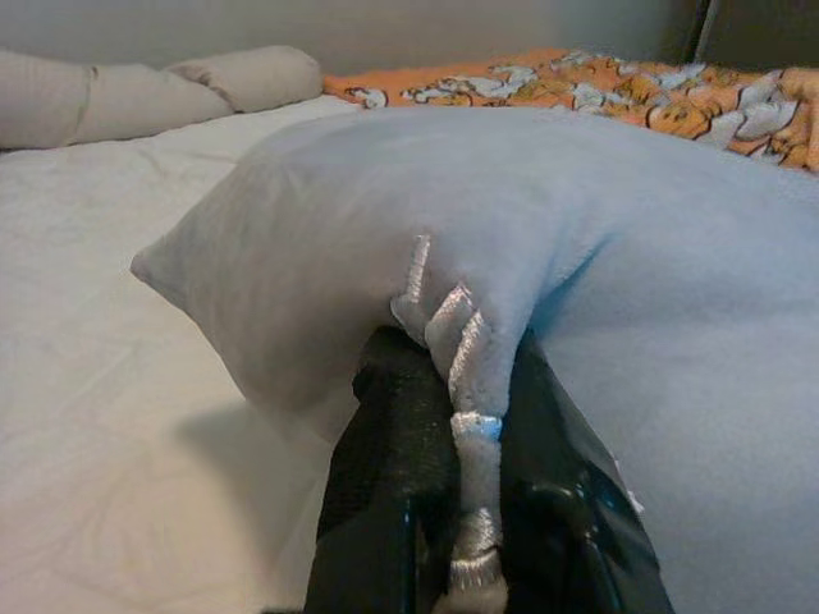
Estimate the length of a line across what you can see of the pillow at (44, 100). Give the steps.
Physical size ~ 15.9 cm
Edge pixels: (44, 59), (44, 147)
Size in pixels = 147 - 59 = 88 px
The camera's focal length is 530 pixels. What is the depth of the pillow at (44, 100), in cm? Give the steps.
Distance from the camera = focal length * physical size / size in pixels = 530 * 15.9 / 88 = 95.8 cm
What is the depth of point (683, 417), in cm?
9.4
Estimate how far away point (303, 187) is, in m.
0.15
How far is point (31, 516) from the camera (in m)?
0.32
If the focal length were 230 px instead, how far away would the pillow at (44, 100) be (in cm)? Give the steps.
Distance from the camera = focal length * physical size / size in pixels = 230 * 15.9 / 88 = 41.6 cm
